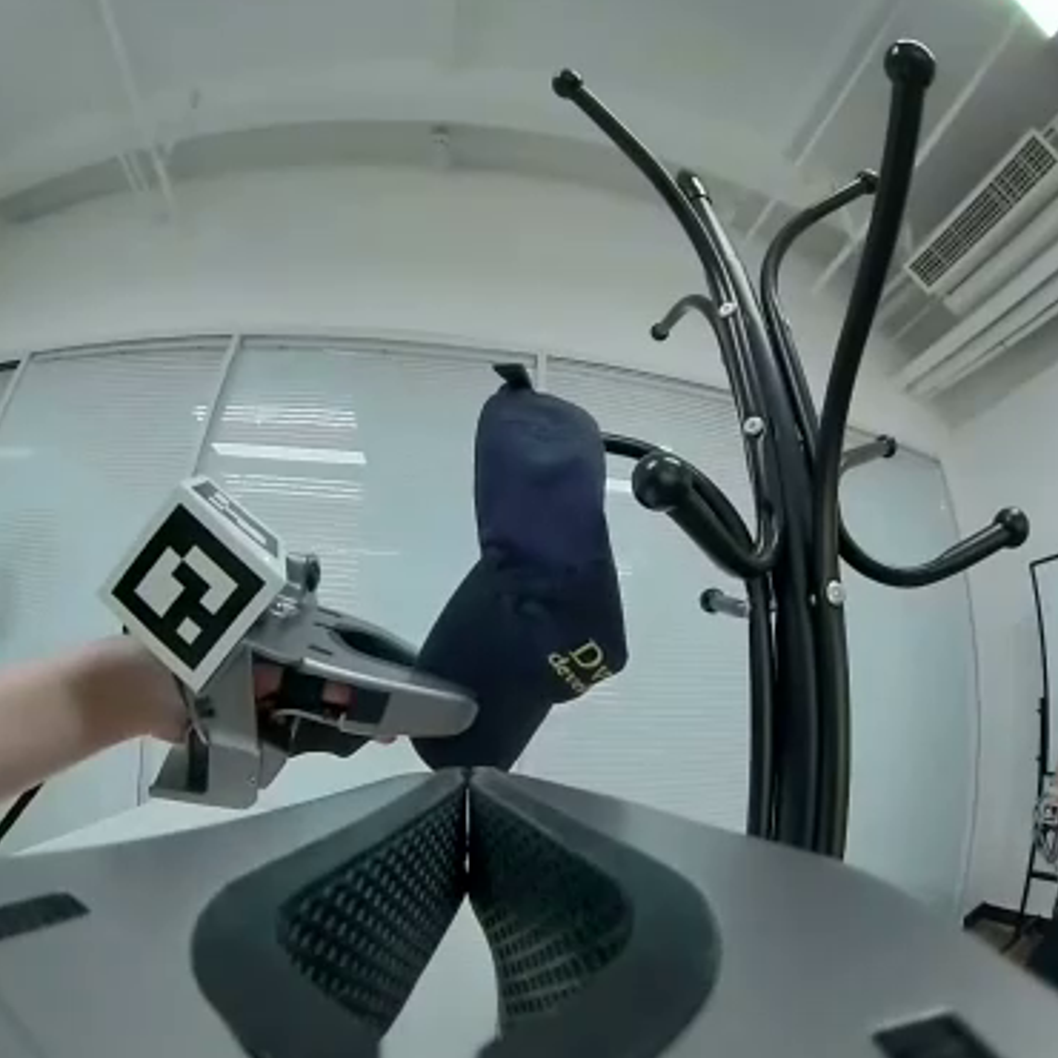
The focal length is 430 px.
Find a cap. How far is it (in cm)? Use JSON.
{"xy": [533, 630], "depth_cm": 21.7}
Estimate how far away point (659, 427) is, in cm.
138.7
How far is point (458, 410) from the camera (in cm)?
132.2
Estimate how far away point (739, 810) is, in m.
1.137
